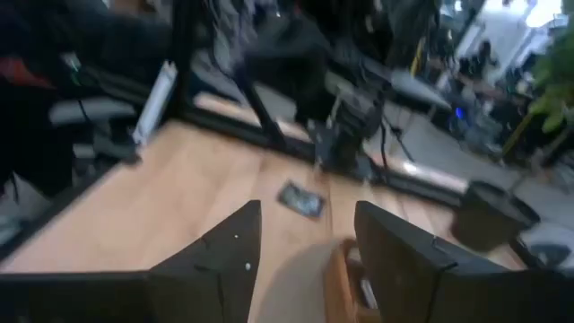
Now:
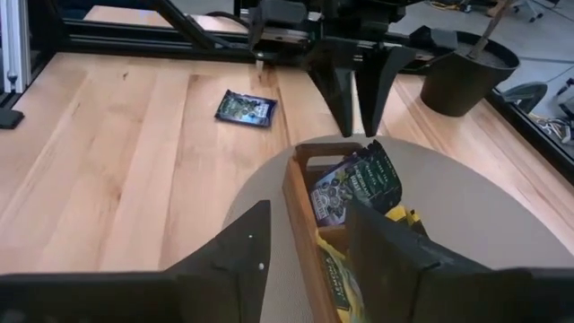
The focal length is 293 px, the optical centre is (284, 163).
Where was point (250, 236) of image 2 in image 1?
on the gripper
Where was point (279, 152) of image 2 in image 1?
[323, 241]
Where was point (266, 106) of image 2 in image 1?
[317, 201]
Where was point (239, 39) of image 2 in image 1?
[305, 145]
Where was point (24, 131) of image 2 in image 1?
[140, 172]
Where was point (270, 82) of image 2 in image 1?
[323, 183]
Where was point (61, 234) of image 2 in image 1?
[149, 255]
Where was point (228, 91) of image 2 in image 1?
[289, 180]
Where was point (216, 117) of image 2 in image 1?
[276, 198]
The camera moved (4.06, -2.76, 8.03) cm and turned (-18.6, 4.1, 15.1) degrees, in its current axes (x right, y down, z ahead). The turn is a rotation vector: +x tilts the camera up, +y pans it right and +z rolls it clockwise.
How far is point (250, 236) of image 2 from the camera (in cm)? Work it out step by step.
Same point in image 1: it moves with the camera, so can't triangulate
Estimated depth ≈ 7.4 cm
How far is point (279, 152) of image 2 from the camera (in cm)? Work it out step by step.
Same point in image 1: (323, 241)
Lens distortion: small
With the camera's turn undone = (323, 241) rotated by (18.6, -4.1, -15.1) degrees = (307, 135)
Disparity in x = 307 − 279 = 28 px
Pixels from centre = 307 − 284 = 23 px
Depth = (focal length × move right − pixels from centre × move ahead) / disparity = (293 × 4.06 − 23 × 8.03) / 28 = (1189.58 − 184.69) / 28 = 1004.89 / 28 = 35.9 cm
